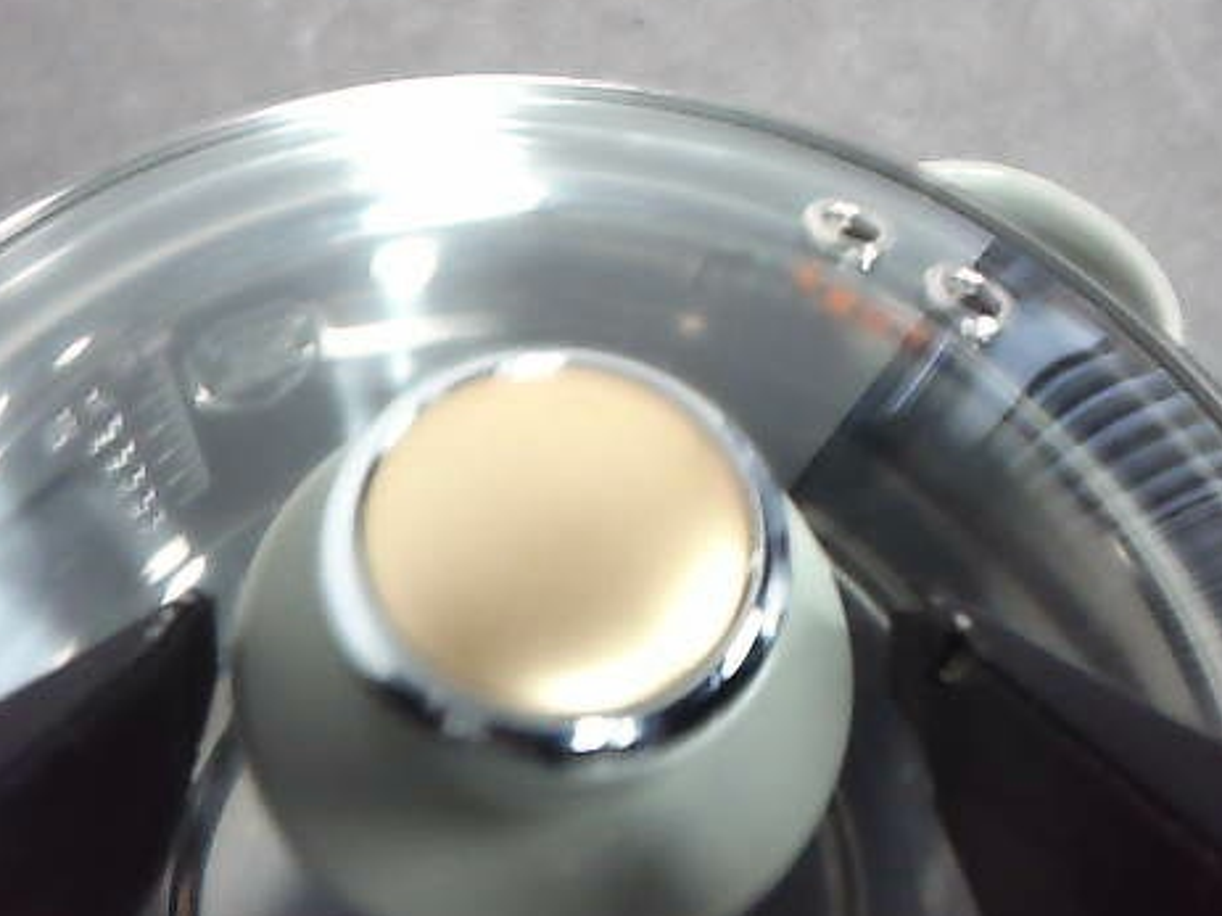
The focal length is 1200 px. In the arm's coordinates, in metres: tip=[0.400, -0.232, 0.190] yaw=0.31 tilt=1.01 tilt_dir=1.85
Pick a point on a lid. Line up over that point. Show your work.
Lid: at (489, 199)
Going straight down, the gripper lands at: (557, 626)
Gap right in the picture: about -0.011 m
Gap up in the picture: about 0.104 m
Picture right, in the arm's axes = (cos(yaw), sin(yaw)) = (cos(0.31), sin(0.31)) = (0.952, 0.305)
Picture up, in the arm's axes = (-sin(yaw), cos(yaw)) = (-0.305, 0.952)
Move = gap right * picture right + gap up * picture up = -0.011 * (0.952, 0.305) + 0.104 * (-0.305, 0.952) = (-0.042, 0.096) m
Target = tip + move = (0.400, -0.232) + (-0.042, 0.096) = (0.358, -0.136) m
Length of the move = sqrt((-0.042)^2 + 0.096^2) = 0.105 m
Lined up already (within 0.02 m)? 0.105 >= 0.02, so no
